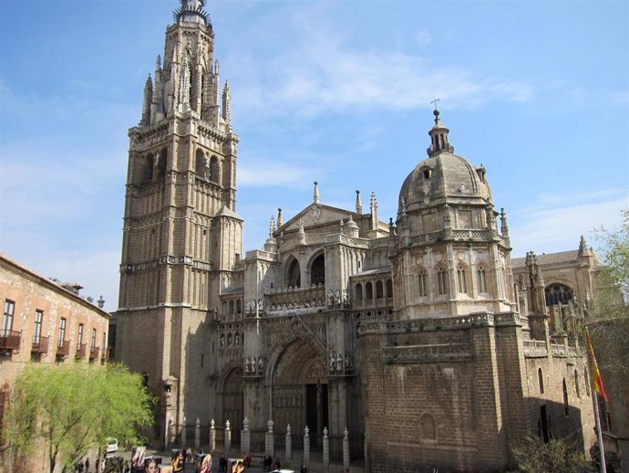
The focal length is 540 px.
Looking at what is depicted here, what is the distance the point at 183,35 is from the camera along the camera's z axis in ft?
168

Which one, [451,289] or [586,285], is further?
[586,285]

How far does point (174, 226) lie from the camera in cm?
4359

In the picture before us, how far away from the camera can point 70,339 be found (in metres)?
26.8

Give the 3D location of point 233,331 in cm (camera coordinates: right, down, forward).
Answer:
(-631, 738, 4244)

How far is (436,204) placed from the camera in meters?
30.8

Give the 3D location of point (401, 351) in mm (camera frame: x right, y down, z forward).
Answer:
(4296, 5646, 26781)

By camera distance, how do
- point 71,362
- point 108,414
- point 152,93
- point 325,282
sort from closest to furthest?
1. point 108,414
2. point 71,362
3. point 325,282
4. point 152,93

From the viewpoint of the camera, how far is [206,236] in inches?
1796

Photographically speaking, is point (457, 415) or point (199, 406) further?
point (199, 406)

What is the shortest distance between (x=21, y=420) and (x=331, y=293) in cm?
2024

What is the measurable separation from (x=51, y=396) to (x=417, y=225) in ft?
67.4

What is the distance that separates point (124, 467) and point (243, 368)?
11.5 meters

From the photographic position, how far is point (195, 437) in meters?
38.5

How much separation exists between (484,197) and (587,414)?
1614cm

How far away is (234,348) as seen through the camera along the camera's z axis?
138 ft

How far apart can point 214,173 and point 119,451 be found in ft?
78.1

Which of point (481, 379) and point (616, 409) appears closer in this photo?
point (481, 379)

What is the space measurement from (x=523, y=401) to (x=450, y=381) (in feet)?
10.4

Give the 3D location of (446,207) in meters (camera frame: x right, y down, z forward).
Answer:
(7.34, -1.60, 30.22)

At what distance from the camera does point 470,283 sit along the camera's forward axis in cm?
2909

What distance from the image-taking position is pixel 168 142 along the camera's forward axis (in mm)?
46094

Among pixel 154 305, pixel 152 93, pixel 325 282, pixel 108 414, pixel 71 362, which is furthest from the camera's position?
pixel 152 93
